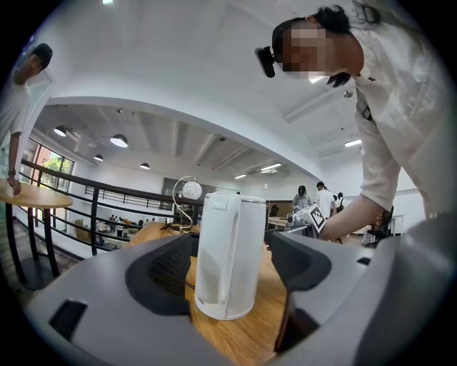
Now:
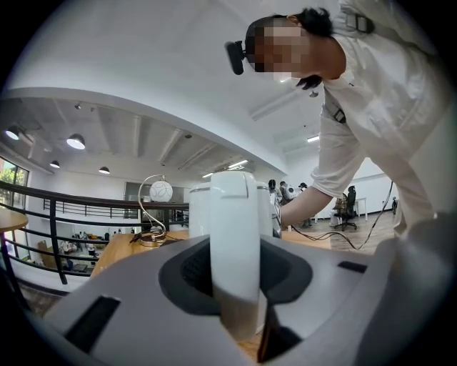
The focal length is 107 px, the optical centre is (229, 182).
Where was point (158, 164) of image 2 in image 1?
[194, 164]
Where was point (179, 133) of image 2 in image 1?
[214, 136]
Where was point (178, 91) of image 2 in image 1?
[211, 98]
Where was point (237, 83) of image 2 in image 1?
[269, 86]
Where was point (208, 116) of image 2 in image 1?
[240, 121]
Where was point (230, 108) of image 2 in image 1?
[263, 111]
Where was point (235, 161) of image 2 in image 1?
[268, 165]
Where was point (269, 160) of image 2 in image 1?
[303, 165]
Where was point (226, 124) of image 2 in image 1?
[258, 127]
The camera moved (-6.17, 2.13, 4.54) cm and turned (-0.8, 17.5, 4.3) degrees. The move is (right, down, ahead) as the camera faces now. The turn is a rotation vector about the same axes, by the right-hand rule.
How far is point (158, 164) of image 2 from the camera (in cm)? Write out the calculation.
Match in image 1: (194, 164)
Lens distortion: too large to triangulate
Estimated depth: about 558.4 cm
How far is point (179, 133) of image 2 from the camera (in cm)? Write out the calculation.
Match in image 1: (214, 136)
Lens distortion: too large to triangulate
Estimated depth: about 347.9 cm
